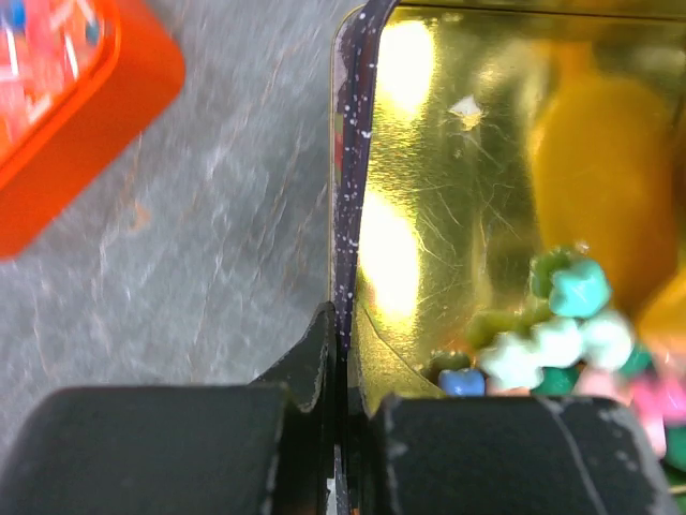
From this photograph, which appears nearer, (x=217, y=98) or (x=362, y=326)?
(x=362, y=326)

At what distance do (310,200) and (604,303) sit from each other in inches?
5.83

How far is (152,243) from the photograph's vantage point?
246 mm

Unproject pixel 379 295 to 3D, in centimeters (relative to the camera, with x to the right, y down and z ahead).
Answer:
(1.3, 1.6, 17.9)

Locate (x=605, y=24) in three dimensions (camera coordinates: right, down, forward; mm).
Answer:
(103, -94, 167)

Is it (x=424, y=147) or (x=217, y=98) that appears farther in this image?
(x=217, y=98)

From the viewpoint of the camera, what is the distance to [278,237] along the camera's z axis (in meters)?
0.23

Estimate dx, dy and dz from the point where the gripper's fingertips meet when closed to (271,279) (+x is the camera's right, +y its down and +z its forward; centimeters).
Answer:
(-4.2, -0.7, 8.8)

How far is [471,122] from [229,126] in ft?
0.43

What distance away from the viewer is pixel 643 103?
17.3cm

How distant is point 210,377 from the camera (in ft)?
0.82

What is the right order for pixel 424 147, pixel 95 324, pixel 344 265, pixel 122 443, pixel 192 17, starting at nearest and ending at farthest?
pixel 122 443 < pixel 344 265 < pixel 424 147 < pixel 192 17 < pixel 95 324

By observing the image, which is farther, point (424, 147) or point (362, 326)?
point (424, 147)

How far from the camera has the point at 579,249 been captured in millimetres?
183

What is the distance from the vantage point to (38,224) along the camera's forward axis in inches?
9.74

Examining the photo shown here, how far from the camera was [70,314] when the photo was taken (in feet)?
0.86

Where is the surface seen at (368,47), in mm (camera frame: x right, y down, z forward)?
(4, -41, 80)

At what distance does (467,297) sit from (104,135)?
0.20m

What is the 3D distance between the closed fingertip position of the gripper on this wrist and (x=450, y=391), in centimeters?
6.8

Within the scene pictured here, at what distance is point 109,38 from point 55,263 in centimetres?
15.1

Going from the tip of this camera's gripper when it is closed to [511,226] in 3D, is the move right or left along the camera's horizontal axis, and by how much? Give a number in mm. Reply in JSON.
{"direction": "right", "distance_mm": 71}

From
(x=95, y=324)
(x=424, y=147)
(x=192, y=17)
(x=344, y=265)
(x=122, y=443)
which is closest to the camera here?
(x=122, y=443)

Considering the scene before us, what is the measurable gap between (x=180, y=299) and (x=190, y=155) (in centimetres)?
8.4

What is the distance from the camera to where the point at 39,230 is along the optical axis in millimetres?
252

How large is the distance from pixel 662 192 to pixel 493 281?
81 millimetres

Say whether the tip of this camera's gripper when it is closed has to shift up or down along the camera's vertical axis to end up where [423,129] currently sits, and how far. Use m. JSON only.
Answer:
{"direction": "up", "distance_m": 0.070}

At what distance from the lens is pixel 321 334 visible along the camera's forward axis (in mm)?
111
